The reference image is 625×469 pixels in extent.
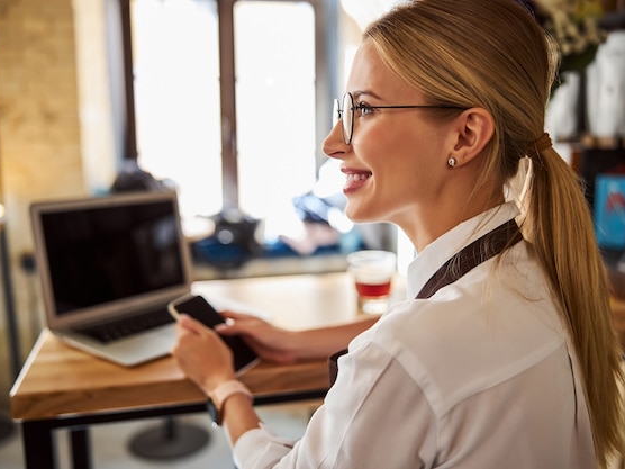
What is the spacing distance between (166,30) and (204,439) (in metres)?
2.53

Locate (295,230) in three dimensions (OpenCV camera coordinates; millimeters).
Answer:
(-116, -30, 4256)

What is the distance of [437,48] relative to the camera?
814 mm

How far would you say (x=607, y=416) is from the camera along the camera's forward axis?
94 cm

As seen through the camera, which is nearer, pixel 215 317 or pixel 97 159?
pixel 215 317

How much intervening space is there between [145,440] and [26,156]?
1.48 metres

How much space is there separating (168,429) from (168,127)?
2022 millimetres

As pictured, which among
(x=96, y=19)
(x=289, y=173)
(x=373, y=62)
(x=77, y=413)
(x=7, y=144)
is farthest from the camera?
(x=289, y=173)

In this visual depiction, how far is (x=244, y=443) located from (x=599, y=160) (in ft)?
5.25

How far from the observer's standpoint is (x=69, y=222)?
1.49 metres

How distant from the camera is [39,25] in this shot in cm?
309

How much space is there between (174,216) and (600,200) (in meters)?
1.33

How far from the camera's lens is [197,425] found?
3052mm

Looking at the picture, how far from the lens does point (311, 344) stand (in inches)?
51.1

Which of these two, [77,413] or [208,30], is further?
[208,30]

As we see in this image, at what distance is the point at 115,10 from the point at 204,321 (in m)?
3.24

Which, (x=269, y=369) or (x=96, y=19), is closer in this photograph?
(x=269, y=369)

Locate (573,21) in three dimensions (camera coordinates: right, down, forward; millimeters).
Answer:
(722, -587, 1745)

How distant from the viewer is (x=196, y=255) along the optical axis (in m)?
3.84

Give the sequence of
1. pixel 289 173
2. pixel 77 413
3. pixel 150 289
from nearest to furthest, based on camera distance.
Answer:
pixel 77 413 < pixel 150 289 < pixel 289 173

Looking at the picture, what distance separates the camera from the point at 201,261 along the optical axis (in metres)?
3.82

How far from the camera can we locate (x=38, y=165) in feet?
10.3

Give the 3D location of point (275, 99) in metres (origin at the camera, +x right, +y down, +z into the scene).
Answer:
(-0.24, -0.90, 4.23)
